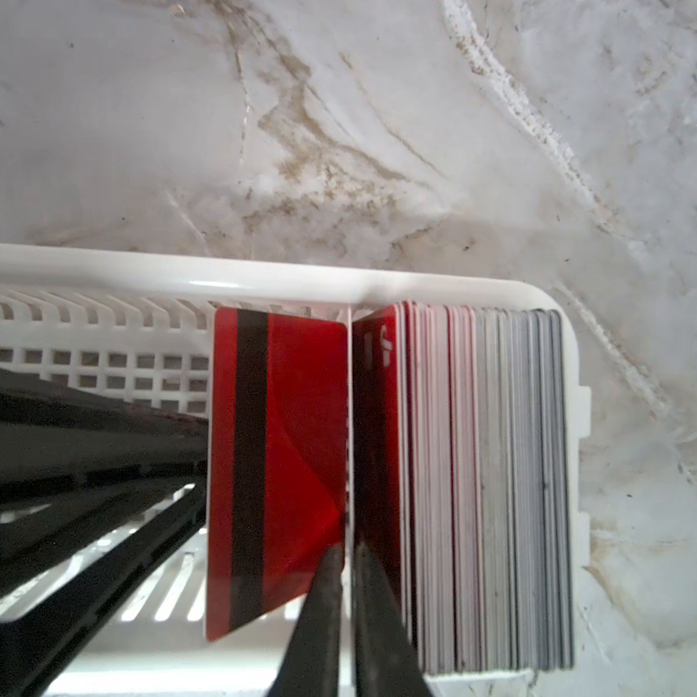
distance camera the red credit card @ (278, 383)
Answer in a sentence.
That's 9.0 cm.
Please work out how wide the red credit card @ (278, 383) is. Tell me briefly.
3.1 cm, roughly.
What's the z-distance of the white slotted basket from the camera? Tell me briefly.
Somewhere near 14.2 cm.
